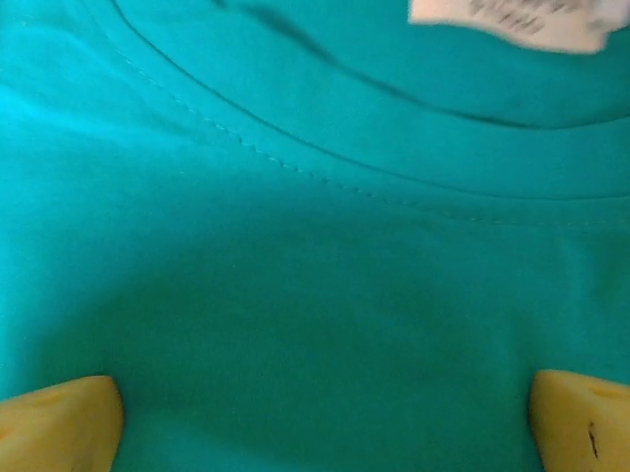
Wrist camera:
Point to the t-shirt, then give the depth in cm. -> (x=294, y=294), 9.6 cm
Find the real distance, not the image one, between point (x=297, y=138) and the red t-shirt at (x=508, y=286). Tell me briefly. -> I can't tell, because I don't see any red t-shirt.
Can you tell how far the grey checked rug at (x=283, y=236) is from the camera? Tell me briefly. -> This photo doesn't show any grey checked rug.
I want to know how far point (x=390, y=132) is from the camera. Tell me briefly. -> Approximately 9.9 cm.
